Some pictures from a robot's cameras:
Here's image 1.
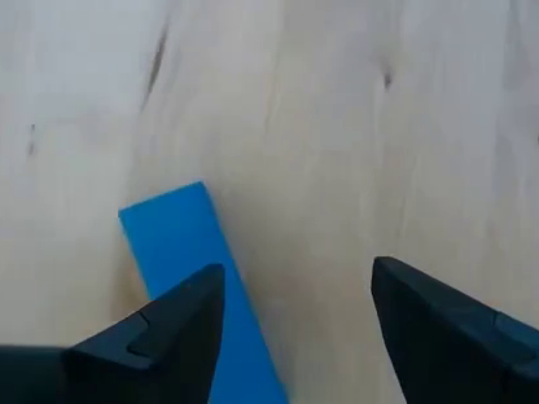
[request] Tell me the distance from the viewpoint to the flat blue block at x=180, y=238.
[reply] 5.5 in
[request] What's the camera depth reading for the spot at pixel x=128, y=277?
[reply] 5.7 in
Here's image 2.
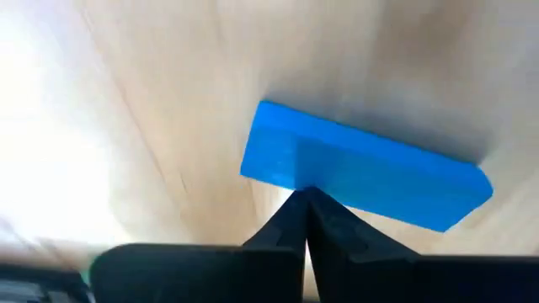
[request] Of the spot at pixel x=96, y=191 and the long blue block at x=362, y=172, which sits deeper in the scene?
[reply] the spot at pixel x=96, y=191
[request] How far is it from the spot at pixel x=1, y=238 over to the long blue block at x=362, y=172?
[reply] 11.8 in
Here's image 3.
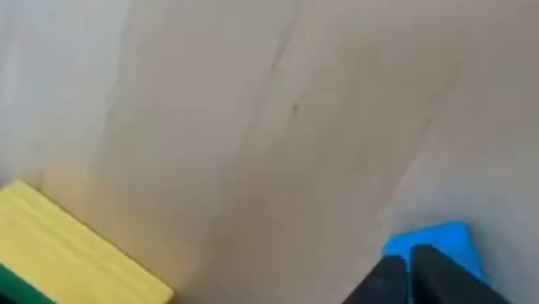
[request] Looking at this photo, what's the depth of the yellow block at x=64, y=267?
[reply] 7.8 in
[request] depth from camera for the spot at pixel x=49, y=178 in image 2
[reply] 6.3 in
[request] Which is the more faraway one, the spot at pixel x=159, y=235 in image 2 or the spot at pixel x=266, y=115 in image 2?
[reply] the spot at pixel x=159, y=235 in image 2
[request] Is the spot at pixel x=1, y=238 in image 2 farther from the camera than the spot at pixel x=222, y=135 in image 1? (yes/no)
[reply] yes
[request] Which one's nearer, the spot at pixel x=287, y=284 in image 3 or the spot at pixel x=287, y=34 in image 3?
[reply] the spot at pixel x=287, y=34 in image 3
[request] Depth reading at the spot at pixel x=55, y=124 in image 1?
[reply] 5.6 in
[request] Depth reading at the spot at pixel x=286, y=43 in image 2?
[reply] 3.4 in
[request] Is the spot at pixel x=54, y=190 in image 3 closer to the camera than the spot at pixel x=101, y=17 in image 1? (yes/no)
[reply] no
